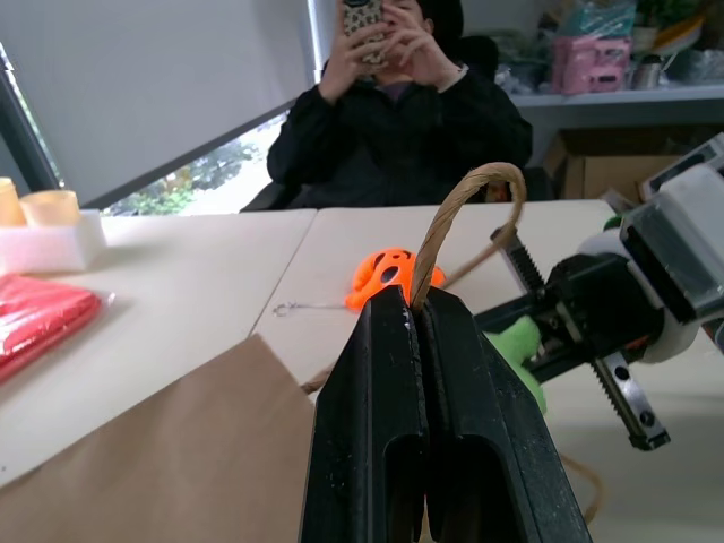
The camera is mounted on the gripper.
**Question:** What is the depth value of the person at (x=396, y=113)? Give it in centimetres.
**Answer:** 90.4

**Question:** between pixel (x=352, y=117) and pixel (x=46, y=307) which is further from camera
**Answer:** pixel (x=352, y=117)

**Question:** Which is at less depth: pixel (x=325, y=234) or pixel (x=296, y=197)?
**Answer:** pixel (x=325, y=234)

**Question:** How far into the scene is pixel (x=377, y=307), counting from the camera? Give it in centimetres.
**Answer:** 8.2

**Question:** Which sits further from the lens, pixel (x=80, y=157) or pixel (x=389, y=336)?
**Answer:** pixel (x=80, y=157)

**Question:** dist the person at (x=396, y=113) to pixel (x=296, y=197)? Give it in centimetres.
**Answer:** 29.6

